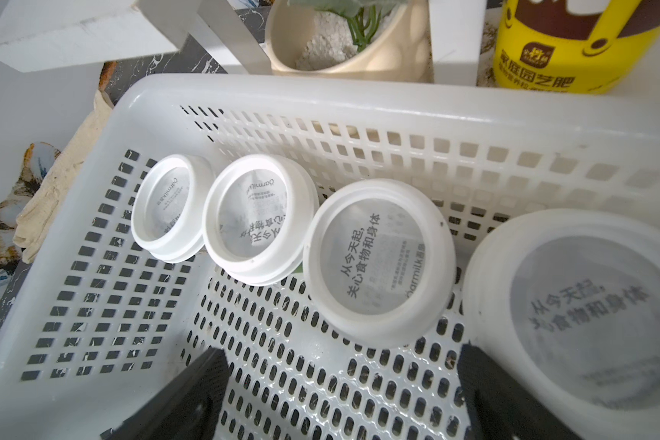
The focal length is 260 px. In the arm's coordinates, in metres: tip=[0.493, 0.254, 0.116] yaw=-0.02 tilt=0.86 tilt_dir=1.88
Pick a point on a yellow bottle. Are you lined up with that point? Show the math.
Yellow bottle: pixel (575, 33)
Going straight down, the gripper lands at: (356, 354)
Error right in the image ≈ 0.103 m
Error up in the image ≈ 0.125 m
Image right, in the arm's axes = (cos(yaw), sin(yaw)) = (cos(-0.02), sin(-0.02)) = (1.000, -0.020)
Image up, in the arm's axes = (-sin(yaw), cos(yaw)) = (0.020, 1.000)
Move = error right · image right + error up · image up = 0.103 · (1.000, -0.020) + 0.125 · (0.020, 1.000) = (0.105, 0.123) m
Target = tip + move = (0.493, 0.254) + (0.105, 0.123) = (0.598, 0.377) m
Distance to move = √(0.105² + 0.123²) = 0.162 m
Lined up (within 0.02 m)? 0.162 ≥ 0.02, so no
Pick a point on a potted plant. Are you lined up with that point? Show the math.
Potted plant: pixel (345, 40)
Going straight down, the gripper lands at: (356, 354)
Error right in the image ≈ -0.010 m
Error up in the image ≈ 0.181 m
Image right, in the arm's axes = (cos(yaw), sin(yaw)) = (cos(-0.02), sin(-0.02)) = (1.000, -0.020)
Image up, in the arm's axes = (-sin(yaw), cos(yaw)) = (0.020, 1.000)
Move = error right · image right + error up · image up = -0.010 · (1.000, -0.020) + 0.181 · (0.020, 1.000) = (-0.006, 0.181) m
Target = tip + move = (0.493, 0.254) + (-0.006, 0.181) = (0.487, 0.435) m
Distance to move = √((-0.006)² + 0.181²) = 0.181 m
Lined up (within 0.02 m)? 0.181 ≥ 0.02, so no
